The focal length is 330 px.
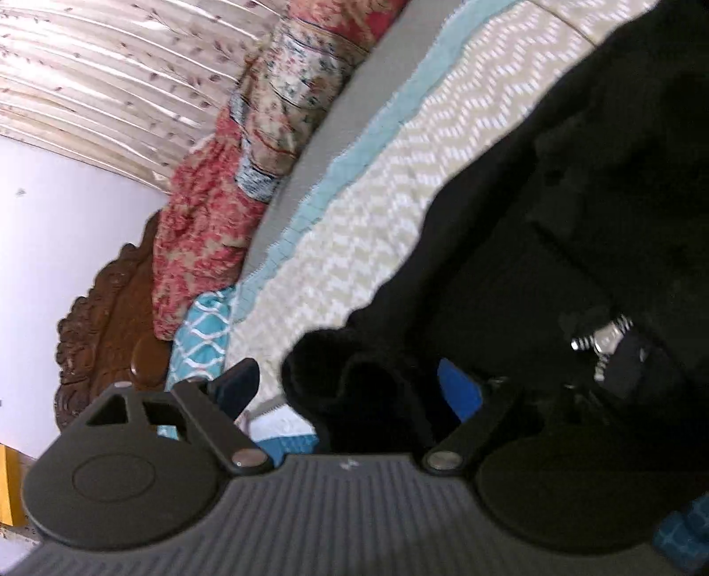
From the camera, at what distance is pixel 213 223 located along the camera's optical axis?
896mm

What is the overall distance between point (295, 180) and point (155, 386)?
842mm

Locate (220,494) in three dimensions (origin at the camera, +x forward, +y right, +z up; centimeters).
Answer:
(4.5, -2.2, -3.6)

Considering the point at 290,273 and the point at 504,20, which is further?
the point at 290,273

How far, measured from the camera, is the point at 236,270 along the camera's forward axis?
3.018ft

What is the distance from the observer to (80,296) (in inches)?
38.96

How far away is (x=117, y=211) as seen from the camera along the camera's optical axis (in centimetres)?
129.3

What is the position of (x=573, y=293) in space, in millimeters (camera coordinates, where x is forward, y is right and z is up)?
(113, 92, -5)

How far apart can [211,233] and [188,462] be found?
946mm

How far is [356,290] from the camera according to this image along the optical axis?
0.343 meters

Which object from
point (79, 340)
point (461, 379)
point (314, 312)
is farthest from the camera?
point (79, 340)

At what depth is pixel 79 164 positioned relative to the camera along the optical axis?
122.9cm

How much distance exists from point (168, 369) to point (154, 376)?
5.8 centimetres

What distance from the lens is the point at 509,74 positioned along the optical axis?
206mm

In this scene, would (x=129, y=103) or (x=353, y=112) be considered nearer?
(x=353, y=112)

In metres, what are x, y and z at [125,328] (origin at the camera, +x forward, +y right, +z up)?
(1.015, -0.823, -0.172)

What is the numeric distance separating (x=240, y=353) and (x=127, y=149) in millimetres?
1266

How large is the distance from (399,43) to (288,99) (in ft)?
0.878

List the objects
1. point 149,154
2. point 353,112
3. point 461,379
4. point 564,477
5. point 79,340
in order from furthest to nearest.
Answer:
point 149,154 → point 79,340 → point 353,112 → point 461,379 → point 564,477

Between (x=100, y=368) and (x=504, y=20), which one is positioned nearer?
(x=504, y=20)

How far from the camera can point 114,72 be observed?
2.989 ft

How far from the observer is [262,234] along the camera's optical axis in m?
0.776

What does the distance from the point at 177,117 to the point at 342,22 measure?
40.47 inches
